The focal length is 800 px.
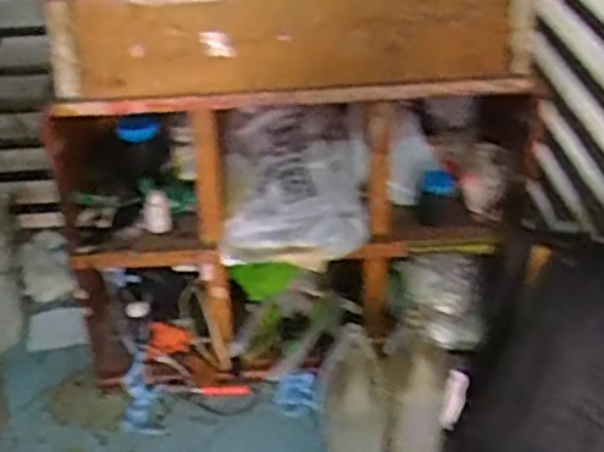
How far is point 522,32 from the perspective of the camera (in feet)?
4.846

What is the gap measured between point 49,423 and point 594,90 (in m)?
1.342

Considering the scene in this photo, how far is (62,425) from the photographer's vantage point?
1.797 metres

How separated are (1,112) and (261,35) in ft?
3.662

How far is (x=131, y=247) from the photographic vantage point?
1.670m

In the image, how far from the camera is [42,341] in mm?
2096

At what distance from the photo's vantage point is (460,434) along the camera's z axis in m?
1.697

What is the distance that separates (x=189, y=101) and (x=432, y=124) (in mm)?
563

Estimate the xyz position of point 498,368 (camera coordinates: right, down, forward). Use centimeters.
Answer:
(37.4, 27.2, 158.1)

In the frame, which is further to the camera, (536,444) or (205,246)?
(205,246)

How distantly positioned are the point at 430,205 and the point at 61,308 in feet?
3.408

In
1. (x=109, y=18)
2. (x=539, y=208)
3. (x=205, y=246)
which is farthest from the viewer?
(x=539, y=208)

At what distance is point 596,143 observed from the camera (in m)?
1.649

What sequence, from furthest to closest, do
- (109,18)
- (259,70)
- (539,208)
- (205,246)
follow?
(539,208) → (205,246) → (259,70) → (109,18)

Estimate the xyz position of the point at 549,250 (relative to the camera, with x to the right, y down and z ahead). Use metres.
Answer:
(0.439, 0.043, 1.473)

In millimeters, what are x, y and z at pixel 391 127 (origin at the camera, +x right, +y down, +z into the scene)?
(186, -208, 1702)

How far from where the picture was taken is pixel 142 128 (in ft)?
5.643

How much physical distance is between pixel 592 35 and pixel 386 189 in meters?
0.497

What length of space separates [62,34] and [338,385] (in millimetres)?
841

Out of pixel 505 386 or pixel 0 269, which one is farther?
pixel 0 269

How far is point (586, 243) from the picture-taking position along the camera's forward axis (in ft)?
4.635

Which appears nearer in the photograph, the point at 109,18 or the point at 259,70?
the point at 109,18

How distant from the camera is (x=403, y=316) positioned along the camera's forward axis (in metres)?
1.959
